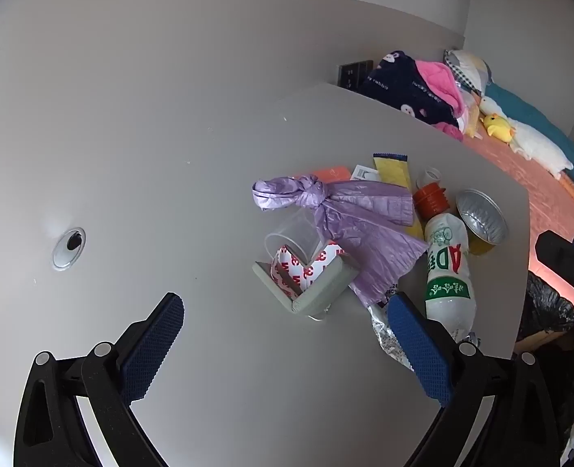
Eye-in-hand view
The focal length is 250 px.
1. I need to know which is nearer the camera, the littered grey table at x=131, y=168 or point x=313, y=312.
point x=313, y=312
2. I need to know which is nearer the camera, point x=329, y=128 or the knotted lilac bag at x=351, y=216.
the knotted lilac bag at x=351, y=216
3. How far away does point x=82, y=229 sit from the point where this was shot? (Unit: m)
about 0.243 m
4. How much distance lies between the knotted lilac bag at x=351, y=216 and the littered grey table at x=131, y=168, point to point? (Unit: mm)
about 290 mm
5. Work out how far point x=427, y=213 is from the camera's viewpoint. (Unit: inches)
about 9.4 in
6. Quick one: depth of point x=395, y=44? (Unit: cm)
about 60.6 cm
